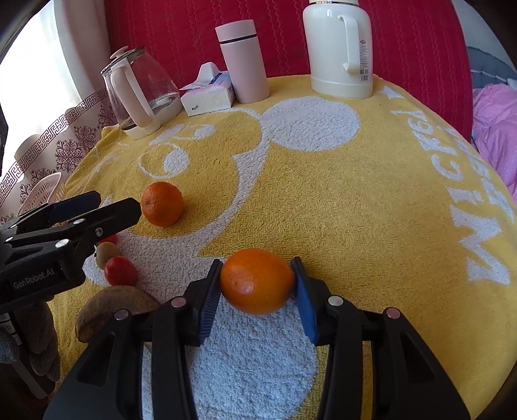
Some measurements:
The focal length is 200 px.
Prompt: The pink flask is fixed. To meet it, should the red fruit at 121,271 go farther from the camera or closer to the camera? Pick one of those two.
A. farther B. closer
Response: A

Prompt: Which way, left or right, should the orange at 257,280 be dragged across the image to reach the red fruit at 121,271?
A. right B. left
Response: B

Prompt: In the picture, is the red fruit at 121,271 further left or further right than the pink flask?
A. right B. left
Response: B

